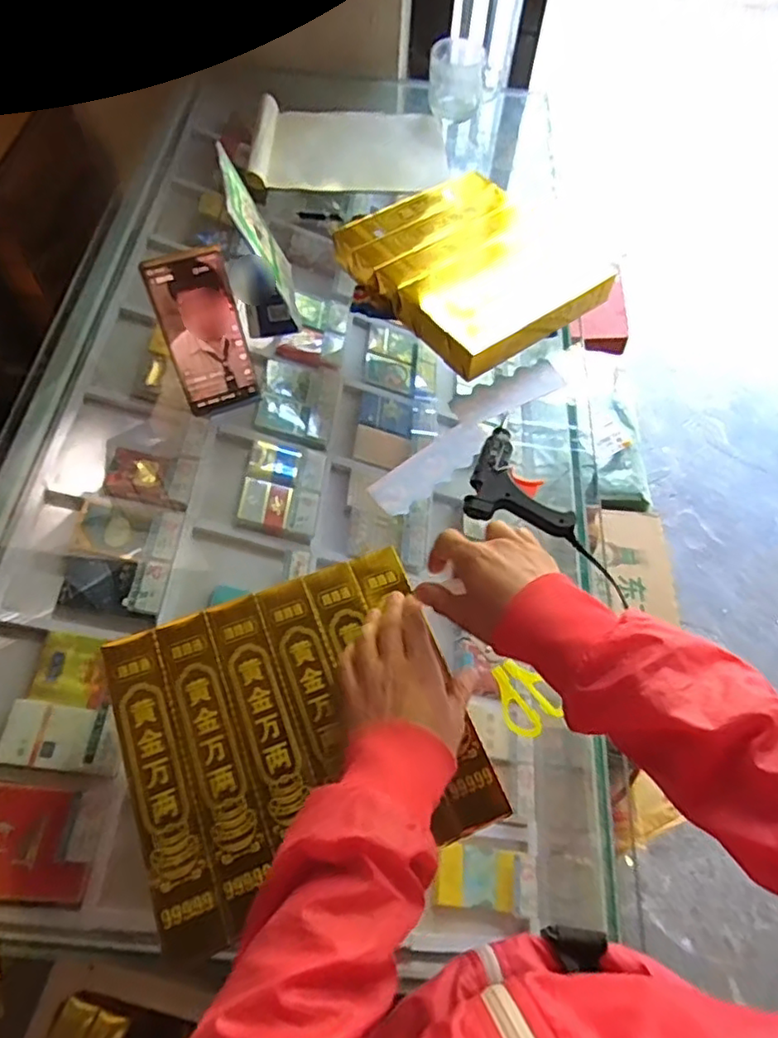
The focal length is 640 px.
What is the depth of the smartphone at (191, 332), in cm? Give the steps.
Opposite edges: (177, 251), (229, 408)
Real size parallel to the image plane ≈ 16.4 cm
Apparent size = √((229 − 177)² + (408 − 251)²) = 165 px
Distance = focal length × real size / apparent size = 640 × 16.4 / 165 = 63.6 cm
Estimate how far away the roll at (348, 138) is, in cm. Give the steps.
Opposite edges: (251, 142), (448, 167)
Real size parallel to the image plane ≈ 28.9 cm
Apparent size = √((448 − 251)² + (167 − 142)²) = 199 px
Distance = focal length × real size / apparent size = 640 × 28.9 / 199 = 92.9 cm
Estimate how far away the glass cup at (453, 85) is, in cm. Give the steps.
Opposite edges: (459, 38), (454, 123)
Real size parallel to the image plane ≈ 12.7 cm
Apparent size = √((459 − 454)² + (123 − 38)²) = 85 px
Distance = focal length × real size / apparent size = 640 × 12.7 / 85 = 95.6 cm
